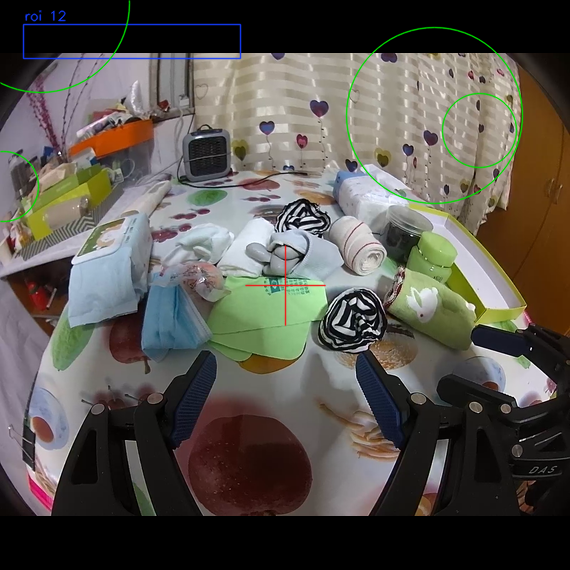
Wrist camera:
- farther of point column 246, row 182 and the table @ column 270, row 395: point column 246, row 182
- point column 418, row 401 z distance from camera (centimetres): 6.7
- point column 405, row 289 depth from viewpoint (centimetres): 18.5
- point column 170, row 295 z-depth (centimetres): 16.6
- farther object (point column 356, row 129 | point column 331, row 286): point column 356, row 129
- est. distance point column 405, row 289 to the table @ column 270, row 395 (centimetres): 15.1
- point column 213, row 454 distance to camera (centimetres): 11.3
